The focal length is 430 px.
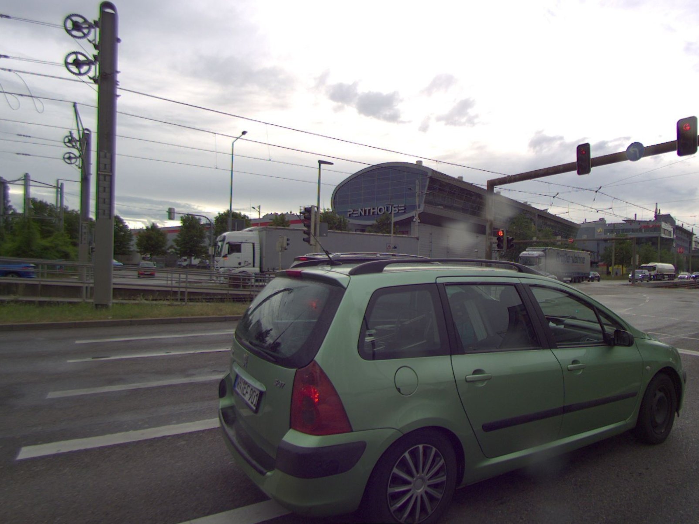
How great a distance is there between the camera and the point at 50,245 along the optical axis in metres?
40.6

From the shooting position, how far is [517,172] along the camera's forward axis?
1763cm

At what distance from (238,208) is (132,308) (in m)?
65.4

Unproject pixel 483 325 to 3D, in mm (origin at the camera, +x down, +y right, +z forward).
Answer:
(446, 973, 3042)

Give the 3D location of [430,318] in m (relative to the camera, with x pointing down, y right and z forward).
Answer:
(0.39, 0.58, 3.00)

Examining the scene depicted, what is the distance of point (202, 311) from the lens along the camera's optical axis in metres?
10.8

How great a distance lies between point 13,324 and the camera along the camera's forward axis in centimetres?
888

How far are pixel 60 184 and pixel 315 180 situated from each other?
37.0 m

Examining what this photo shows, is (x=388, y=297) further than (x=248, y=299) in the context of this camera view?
Yes

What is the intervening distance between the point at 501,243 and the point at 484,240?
37.6 inches

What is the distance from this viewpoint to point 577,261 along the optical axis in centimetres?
5578

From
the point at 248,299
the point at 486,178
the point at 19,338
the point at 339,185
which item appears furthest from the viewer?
the point at 339,185

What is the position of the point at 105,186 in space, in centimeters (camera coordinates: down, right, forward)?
(-180, -597, 1109)

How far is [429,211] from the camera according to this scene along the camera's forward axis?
6913 cm

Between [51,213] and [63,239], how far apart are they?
12465 mm

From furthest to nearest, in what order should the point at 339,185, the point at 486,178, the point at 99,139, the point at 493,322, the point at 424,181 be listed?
the point at 339,185 > the point at 424,181 > the point at 486,178 > the point at 99,139 > the point at 493,322

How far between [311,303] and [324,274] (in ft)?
0.82

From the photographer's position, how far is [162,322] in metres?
9.77

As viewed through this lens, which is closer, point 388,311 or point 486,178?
point 388,311

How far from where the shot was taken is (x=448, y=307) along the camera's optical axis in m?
3.03

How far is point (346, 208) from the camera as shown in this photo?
7639cm

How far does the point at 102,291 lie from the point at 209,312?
2727 mm

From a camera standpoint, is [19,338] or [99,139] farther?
[99,139]
